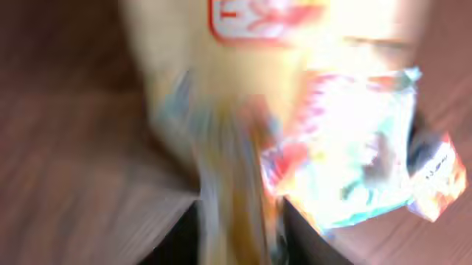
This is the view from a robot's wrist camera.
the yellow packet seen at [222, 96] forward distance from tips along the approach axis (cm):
9.7
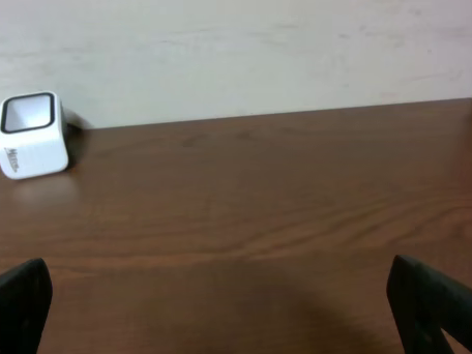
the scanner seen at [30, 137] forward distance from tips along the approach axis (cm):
34.6
